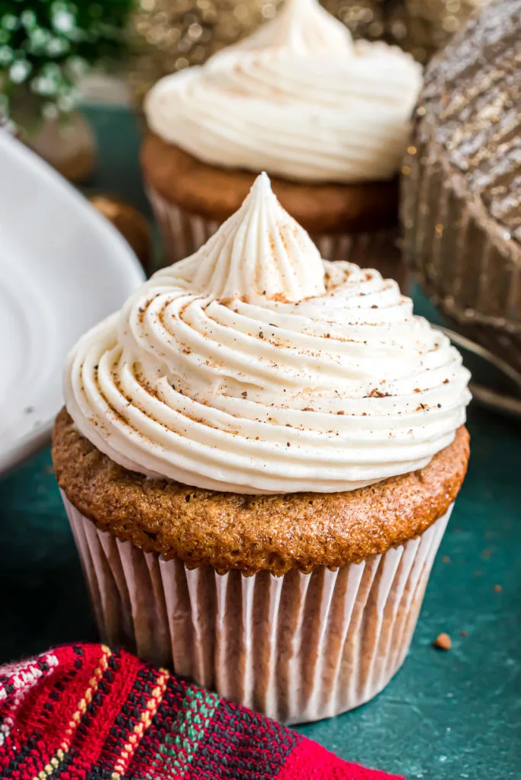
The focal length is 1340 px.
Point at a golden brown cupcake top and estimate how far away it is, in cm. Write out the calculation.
Pixel: (255, 516)
Edge pixels: (68, 497), (436, 519)
Apparent size = sqrt((436 - 68)^2 + (519 - 497)^2) = 369 px
True size ≈ 6.1 cm
Depth = focal length * true size / apparent size = 1340 * 6.1 / 369 = 22.2 cm
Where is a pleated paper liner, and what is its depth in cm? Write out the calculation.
Pixel: (262, 621)
Edge pixels: (94, 603), (410, 637)
Apparent size = sqrt((410 - 94)^2 + (637 - 603)^2) = 318 px
True size ≈ 5.6 cm
Depth = focal length * true size / apparent size = 1340 * 5.6 / 318 = 23.6 cm
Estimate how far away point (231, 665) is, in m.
0.24
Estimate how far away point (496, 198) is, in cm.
29.3
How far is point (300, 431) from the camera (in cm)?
21.8
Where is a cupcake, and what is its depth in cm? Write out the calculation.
Pixel: (264, 466)
Edge pixels: (256, 182), (275, 716)
Apparent size = sqrt((275 - 256)^2 + (716 - 182)^2) = 534 px
True size ≈ 9.1 cm
Depth = focal length * true size / apparent size = 1340 * 9.1 / 534 = 22.8 cm
